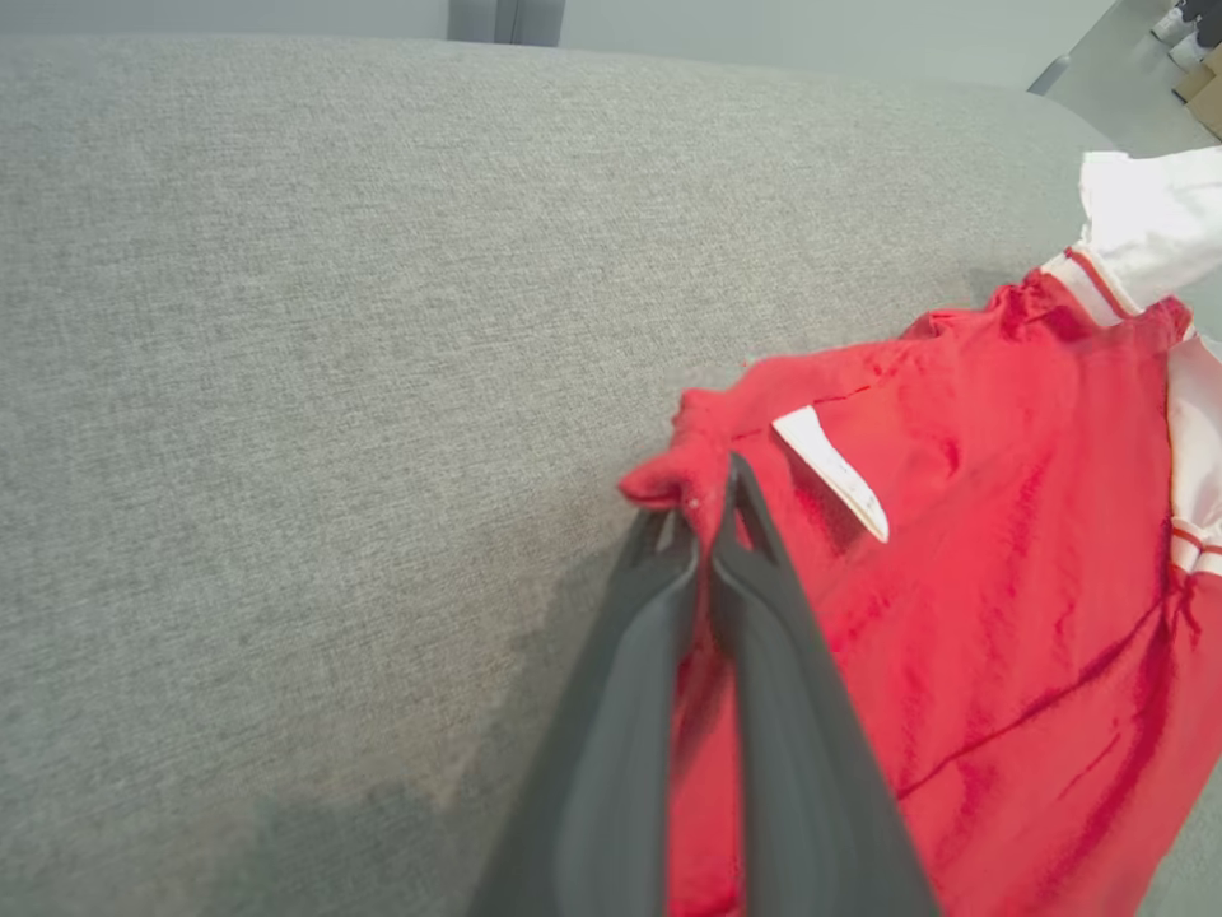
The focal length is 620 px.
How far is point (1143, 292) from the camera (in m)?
0.263
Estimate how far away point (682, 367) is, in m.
0.215
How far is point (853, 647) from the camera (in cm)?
18.7
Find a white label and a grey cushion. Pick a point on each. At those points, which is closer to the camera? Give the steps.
White label: at (801, 431), depth ≈ 20.1 cm
Grey cushion: at (313, 291), depth ≈ 17.9 cm
Depths: 17.9 < 20.1
Answer: grey cushion
